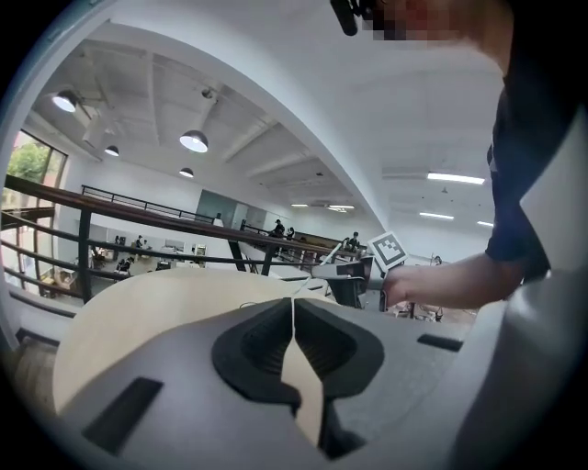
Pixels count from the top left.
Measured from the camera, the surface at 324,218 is 7.28 metres away.
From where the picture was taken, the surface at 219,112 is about 2.75 metres away.
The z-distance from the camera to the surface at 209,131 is 3.60 metres.
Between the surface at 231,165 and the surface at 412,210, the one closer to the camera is the surface at 412,210.
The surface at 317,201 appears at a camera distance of 7.02 metres.
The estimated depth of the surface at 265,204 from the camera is 7.76 metres.
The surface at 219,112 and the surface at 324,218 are 6.32 metres apart.
